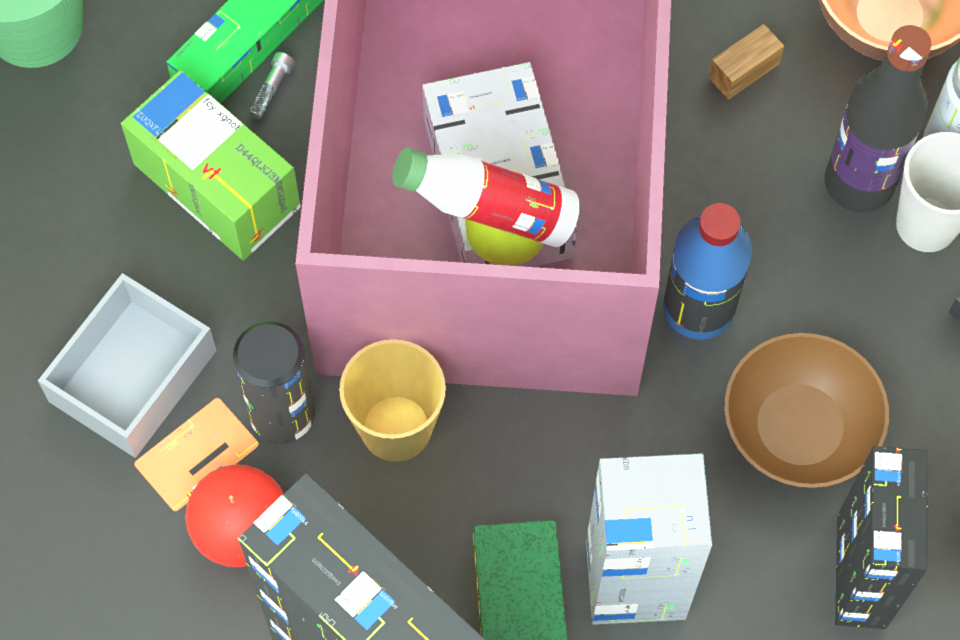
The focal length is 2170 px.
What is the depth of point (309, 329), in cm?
166.9
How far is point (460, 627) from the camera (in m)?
1.38
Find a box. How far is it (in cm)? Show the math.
Location: (212, 164)
Edges: (143, 103), (280, 224)
Size in pixels = √((280 − 143)² + (224 − 103)²) = 183 px
Real size ≈ 14.8 cm
Depth = focal length × real size ÷ size in pixels = 2170 × 14.8 ÷ 183 = 175.5 cm
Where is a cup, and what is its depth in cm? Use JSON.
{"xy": [936, 187], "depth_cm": 179.9}
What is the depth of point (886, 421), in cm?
170.2
